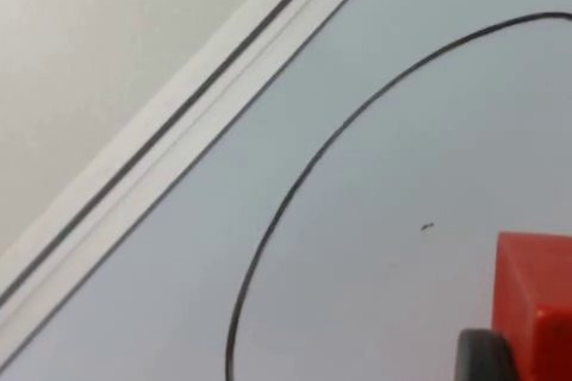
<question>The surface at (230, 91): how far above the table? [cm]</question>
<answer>0.0</answer>
